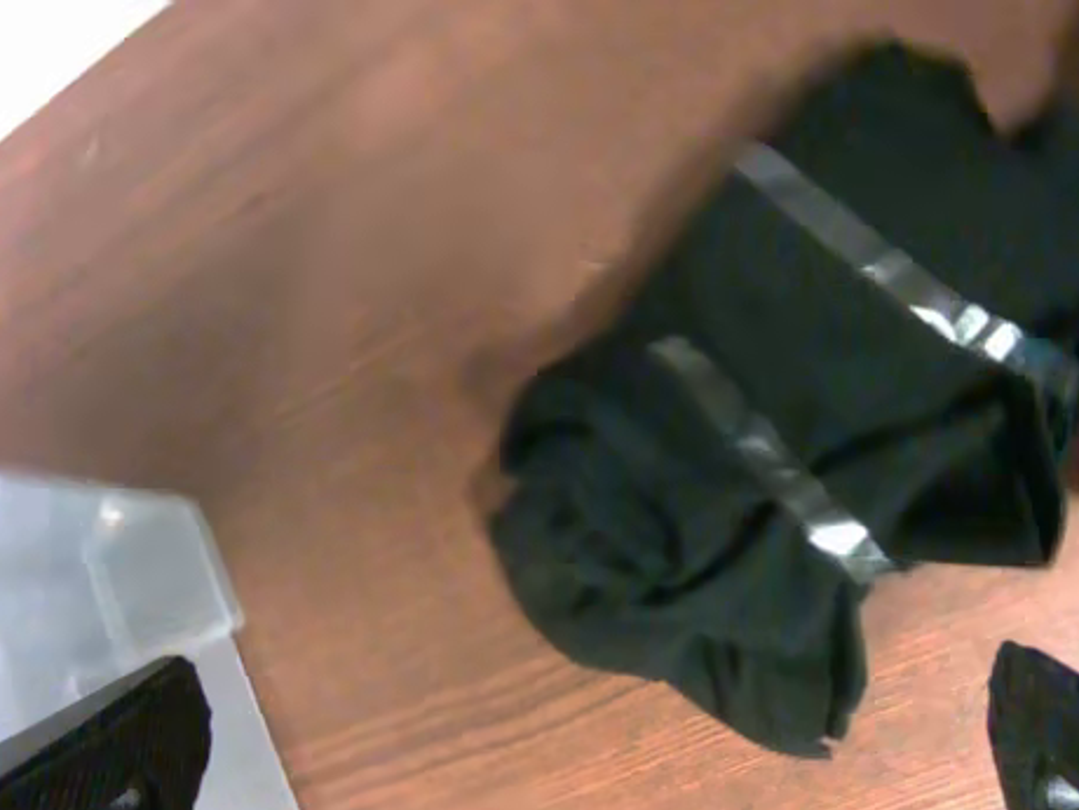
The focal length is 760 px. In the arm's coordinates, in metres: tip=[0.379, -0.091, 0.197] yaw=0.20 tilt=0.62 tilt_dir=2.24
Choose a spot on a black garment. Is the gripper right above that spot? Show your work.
Black garment: pixel (676, 585)
Spot straight below the gripper: (717, 584)
Gap right in the picture ≈ -0.012 m
Gap up in the picture ≈ -0.001 m
Picture right, in the arm's axes = (cos(yaw), sin(yaw)) = (cos(0.20), sin(0.20)) = (0.980, 0.199)
Picture up, in the arm's axes = (-sin(yaw), cos(yaw)) = (-0.199, 0.980)
Move = gap right × picture right + gap up × picture up = -0.012 × (0.980, 0.199) + (-0.001) × (-0.199, 0.980) = (-0.012, -0.003) m
Target = tip + move = (0.379, -0.091) + (-0.012, -0.003) = (0.367, -0.094) m
Distance to move = √((-0.012)² + (-0.003)²) = 0.012 m
Lined up (within 0.02 m)? 0.012 < 0.02, so yes
